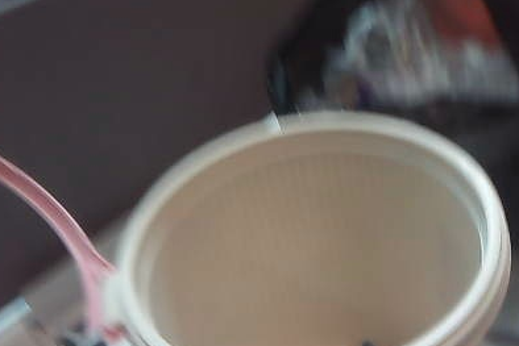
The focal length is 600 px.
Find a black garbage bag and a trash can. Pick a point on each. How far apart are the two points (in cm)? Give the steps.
Black garbage bag: at (436, 59), depth ~ 57.7 cm
Trash can: at (311, 257), depth ~ 53.4 cm
Offset in the image plane ~ 21.9 cm
Depth offset = 57.7 - 53.4 = 4.3 cm
Straight-line distance = sqrt(offset in the image plane**2 + depth offset**2) = sqrt(21.9**2 + 4.3**2) = 22.3 cm
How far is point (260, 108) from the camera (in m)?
0.919
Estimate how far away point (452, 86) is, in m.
0.538
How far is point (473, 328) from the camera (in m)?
0.314
